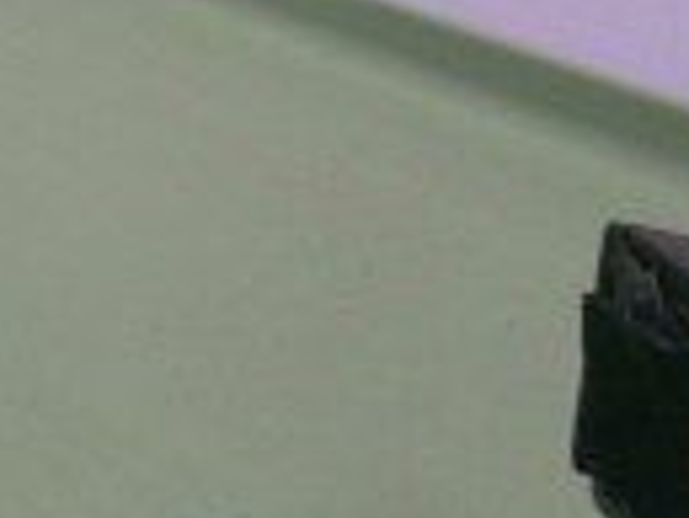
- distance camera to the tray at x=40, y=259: 211 mm.
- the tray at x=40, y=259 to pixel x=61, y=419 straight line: 35 mm.
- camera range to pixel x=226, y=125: 231 mm.
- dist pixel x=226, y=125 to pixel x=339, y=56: 28 mm.
